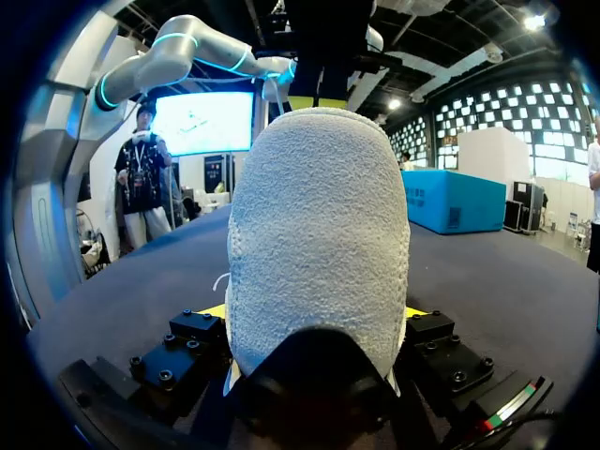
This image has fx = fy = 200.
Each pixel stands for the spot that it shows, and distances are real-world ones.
distance between the point at (159, 249) and the point at (417, 162): 7.264 m
the point at (312, 307) z-depth: 0.054 m
depth diff the point at (361, 93) - the point at (188, 227): 4.740 m
